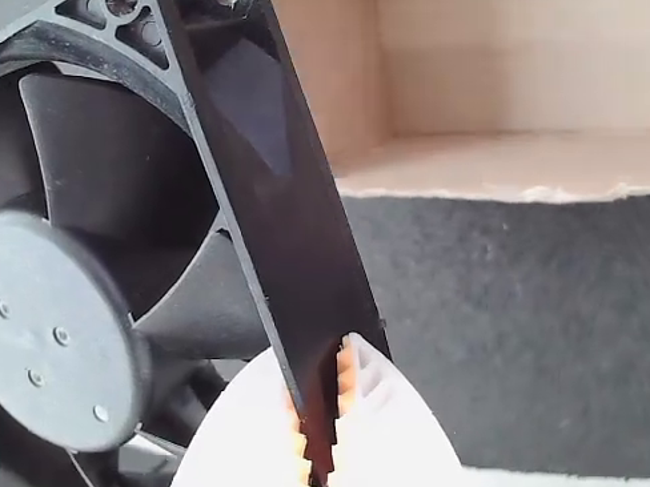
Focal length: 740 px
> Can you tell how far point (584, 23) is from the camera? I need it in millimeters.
262 mm
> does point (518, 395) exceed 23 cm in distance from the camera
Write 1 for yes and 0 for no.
1
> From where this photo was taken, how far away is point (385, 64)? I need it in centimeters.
31.4 cm
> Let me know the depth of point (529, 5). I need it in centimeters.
27.2 cm
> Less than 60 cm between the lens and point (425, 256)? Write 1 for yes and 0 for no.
1
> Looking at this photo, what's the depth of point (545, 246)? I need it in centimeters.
30.7 cm
